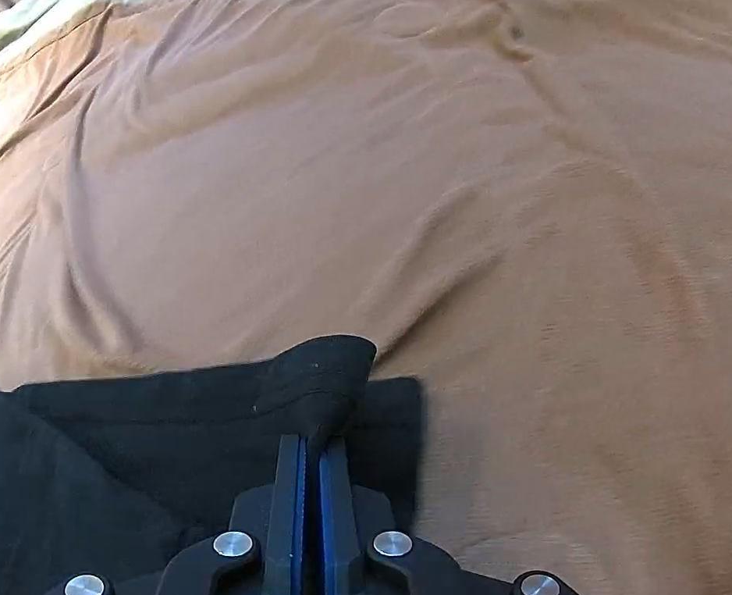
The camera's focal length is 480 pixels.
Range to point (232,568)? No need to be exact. 7 cm
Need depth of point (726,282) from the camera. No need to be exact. 17 cm
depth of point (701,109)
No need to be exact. 21 cm
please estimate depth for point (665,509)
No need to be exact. 14 cm
